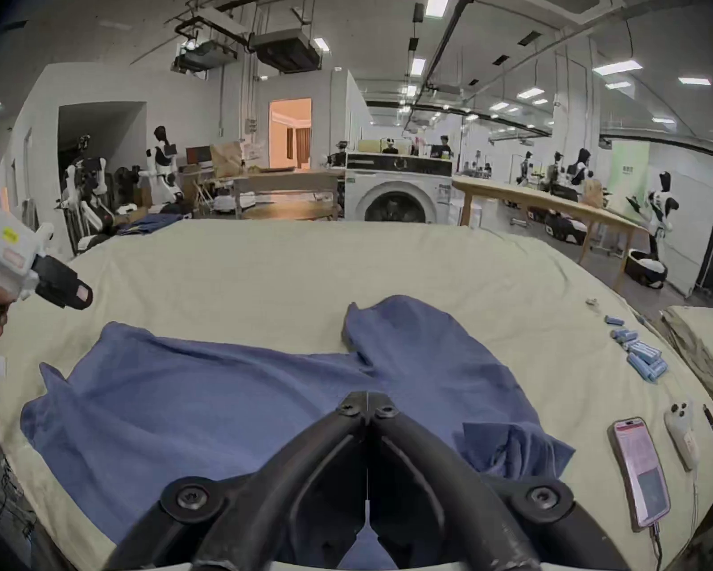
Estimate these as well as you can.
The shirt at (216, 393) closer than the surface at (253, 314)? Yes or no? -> yes
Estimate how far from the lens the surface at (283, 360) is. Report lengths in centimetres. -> around 30.2cm
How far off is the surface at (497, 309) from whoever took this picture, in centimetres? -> around 42.3cm
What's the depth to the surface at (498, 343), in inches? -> around 13.4in
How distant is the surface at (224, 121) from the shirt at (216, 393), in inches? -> around 259.6in
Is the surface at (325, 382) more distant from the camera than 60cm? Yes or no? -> no
